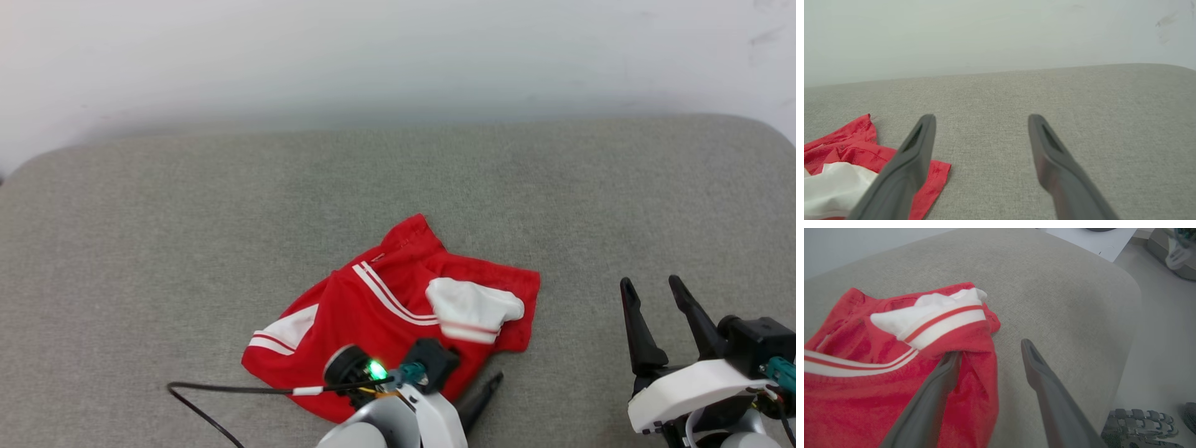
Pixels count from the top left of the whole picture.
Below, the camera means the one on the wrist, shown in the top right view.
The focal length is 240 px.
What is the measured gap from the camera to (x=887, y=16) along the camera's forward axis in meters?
0.55

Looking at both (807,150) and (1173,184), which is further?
(807,150)

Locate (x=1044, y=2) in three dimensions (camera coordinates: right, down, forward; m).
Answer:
(0.099, -0.244, 0.532)

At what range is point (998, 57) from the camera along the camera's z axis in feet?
2.00

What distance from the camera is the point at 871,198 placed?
6.4cm

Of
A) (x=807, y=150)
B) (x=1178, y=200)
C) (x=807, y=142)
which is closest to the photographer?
(x=1178, y=200)

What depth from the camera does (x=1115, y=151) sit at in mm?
264

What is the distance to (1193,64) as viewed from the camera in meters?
0.61

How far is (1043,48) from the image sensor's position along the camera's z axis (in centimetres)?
59.5

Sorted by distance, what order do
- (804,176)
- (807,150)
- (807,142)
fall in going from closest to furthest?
(804,176) → (807,150) → (807,142)

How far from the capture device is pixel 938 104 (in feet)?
1.18

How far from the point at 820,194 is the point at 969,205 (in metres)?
0.12

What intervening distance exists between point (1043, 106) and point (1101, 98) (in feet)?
0.28

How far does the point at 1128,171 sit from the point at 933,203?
0.20m

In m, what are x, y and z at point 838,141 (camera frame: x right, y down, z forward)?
(-0.212, 0.042, 0.286)

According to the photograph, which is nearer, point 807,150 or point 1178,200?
point 1178,200

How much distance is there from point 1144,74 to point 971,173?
1.123ft

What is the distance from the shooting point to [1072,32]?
572 mm

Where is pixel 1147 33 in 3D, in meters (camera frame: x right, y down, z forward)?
(0.346, -0.181, 0.567)

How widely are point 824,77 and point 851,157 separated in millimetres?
581

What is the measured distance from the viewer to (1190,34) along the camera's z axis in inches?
22.23

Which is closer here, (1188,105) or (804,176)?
(804,176)

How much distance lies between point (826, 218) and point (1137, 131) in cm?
32.3
